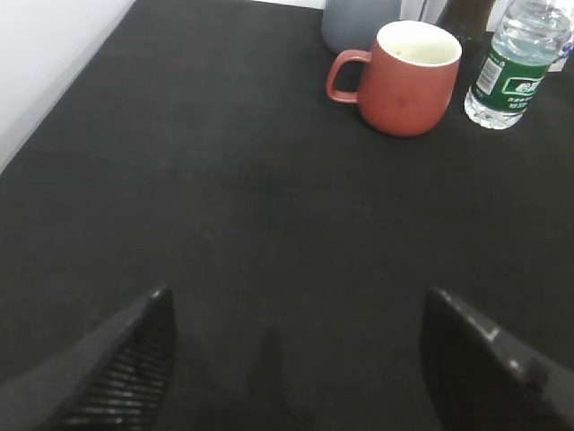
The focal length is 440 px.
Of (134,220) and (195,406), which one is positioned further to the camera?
(134,220)

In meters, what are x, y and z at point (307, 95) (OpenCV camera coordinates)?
(0.022, -0.114, 0.477)

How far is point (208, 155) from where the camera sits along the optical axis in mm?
406

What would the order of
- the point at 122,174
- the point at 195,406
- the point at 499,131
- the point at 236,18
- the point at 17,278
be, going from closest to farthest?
the point at 195,406 < the point at 17,278 < the point at 122,174 < the point at 499,131 < the point at 236,18

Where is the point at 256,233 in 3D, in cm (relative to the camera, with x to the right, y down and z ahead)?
(-2.4, 2.6, 35.1)

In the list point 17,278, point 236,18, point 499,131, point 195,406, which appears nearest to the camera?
point 195,406

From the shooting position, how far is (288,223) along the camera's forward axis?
0.360 metres

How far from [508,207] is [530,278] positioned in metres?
0.072

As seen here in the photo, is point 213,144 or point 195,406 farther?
point 213,144

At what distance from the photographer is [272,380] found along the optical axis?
0.910 ft

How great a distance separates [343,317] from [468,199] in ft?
0.549

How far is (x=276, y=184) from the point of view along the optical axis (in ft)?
1.273

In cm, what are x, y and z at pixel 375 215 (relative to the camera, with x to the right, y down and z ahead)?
(7.4, 1.2, 37.2)

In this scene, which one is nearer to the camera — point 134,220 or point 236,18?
point 134,220

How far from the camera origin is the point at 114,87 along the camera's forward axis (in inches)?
18.24

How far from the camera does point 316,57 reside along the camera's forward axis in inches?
20.88

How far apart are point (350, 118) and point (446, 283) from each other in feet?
0.656

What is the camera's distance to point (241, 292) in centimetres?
31.5

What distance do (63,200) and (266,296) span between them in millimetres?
186

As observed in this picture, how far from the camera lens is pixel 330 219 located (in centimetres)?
36.5

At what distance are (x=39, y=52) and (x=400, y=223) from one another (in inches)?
17.72

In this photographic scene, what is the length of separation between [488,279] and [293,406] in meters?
0.176

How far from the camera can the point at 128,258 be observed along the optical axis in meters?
0.328
